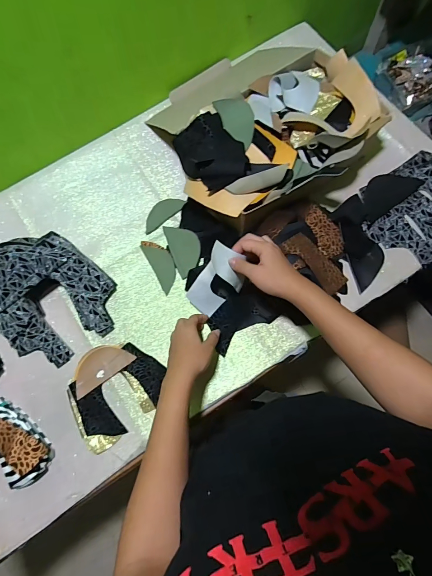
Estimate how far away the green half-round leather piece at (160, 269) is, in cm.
60.5
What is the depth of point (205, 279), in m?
0.496
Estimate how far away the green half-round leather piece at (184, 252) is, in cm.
60.5
